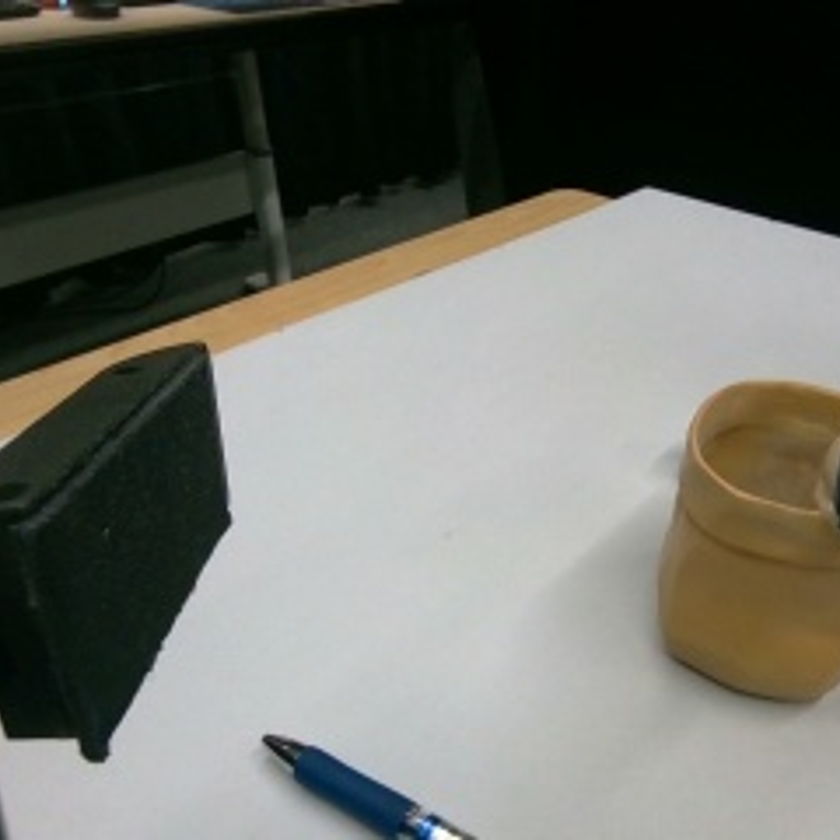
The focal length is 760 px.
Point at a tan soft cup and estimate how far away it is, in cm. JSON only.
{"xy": [771, 582], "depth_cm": 22.8}
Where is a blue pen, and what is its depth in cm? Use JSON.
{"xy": [369, 799], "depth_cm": 21.8}
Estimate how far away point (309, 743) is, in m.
0.244
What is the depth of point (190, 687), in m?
0.262
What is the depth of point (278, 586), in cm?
30.0
